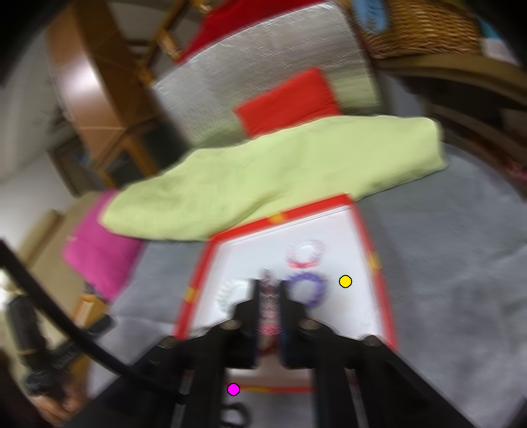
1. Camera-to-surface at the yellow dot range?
22.5 centimeters
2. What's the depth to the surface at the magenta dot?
17.8 centimeters
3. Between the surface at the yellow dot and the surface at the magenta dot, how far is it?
18.7 centimeters
